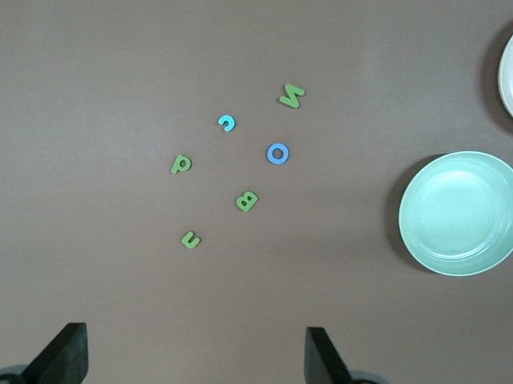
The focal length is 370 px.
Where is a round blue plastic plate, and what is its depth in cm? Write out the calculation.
Position in the image: (462, 202)
Edges: (461, 152), (461, 275)
Size in pixels = 275 − 152 = 123 px
Physical size ≈ 19.8 cm
Distance from the camera = focal length × physical size / size in pixels = 370 × 19.8 / 123 = 59.6 cm
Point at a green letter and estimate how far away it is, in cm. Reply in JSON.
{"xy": [248, 200], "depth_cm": 60.7}
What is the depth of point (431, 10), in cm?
56.6
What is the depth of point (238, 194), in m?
0.61
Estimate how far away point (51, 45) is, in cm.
58.9
